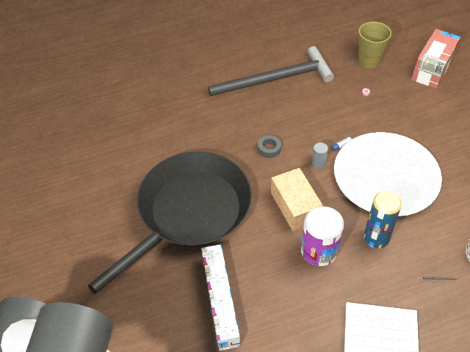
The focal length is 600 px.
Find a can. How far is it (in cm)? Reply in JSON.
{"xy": [382, 219], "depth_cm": 113.3}
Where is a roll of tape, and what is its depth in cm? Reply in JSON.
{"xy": [271, 141], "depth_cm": 138.7}
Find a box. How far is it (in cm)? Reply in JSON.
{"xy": [220, 298], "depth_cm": 110.9}
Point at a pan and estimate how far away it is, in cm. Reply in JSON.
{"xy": [186, 205], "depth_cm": 129.0}
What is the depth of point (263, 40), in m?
1.615
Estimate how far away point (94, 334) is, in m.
0.680
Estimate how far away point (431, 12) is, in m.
1.670
